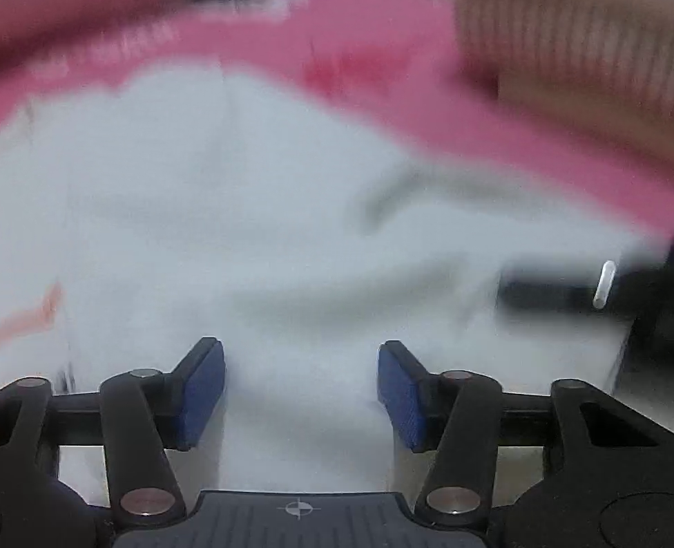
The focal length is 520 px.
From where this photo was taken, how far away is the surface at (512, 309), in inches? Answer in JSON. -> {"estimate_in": 7.2}
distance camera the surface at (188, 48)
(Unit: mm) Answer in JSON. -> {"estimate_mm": 413}
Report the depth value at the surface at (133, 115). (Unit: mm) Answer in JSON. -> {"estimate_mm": 295}
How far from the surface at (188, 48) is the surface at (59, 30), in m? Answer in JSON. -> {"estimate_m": 0.170}
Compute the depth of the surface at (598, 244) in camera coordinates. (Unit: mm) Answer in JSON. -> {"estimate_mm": 219}
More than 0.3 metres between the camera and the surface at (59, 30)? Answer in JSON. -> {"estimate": true}
